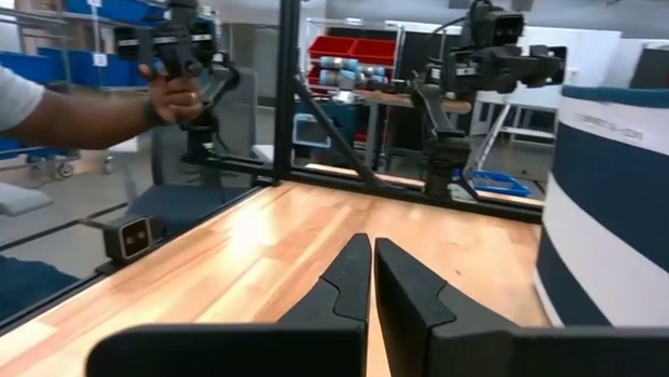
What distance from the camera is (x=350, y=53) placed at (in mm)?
2688

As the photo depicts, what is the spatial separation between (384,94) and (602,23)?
2.104 m

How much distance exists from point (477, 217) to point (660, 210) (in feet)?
1.420

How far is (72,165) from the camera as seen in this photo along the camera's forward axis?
276.1 cm

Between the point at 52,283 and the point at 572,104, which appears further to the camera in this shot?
the point at 52,283

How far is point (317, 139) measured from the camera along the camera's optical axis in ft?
6.162

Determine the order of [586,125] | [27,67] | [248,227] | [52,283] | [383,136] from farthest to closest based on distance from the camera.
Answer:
[27,67] → [383,136] → [52,283] → [248,227] → [586,125]

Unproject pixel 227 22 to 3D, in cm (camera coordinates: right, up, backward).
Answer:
(-112.1, 173.7, -364.6)

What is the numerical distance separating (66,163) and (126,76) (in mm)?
825

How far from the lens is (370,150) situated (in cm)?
208.5

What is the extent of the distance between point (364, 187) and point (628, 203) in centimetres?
46.7

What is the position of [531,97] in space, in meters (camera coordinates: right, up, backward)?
(1.440, 0.662, -2.523)

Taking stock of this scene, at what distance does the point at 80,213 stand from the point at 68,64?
1.392 m

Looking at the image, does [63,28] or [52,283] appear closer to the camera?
[52,283]

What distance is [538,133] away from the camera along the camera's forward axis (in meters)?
2.803

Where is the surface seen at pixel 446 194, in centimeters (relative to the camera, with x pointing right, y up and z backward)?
(21.0, -1.2, -65.3)

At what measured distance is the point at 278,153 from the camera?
0.705 meters

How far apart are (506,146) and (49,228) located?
3225mm

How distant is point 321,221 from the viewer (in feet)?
1.794

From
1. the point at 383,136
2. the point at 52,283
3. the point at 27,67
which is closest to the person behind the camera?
the point at 52,283

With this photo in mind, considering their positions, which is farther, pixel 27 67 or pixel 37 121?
pixel 27 67

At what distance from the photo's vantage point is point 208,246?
1.476 ft

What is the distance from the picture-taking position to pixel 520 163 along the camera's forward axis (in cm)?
287.8
